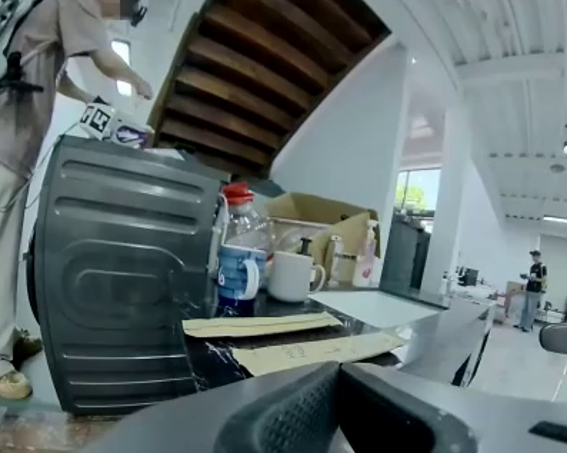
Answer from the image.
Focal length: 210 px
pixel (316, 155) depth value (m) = 2.0
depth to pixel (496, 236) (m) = 3.5
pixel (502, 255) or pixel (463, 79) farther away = pixel (502, 255)
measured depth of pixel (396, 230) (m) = 1.4
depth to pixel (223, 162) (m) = 2.5
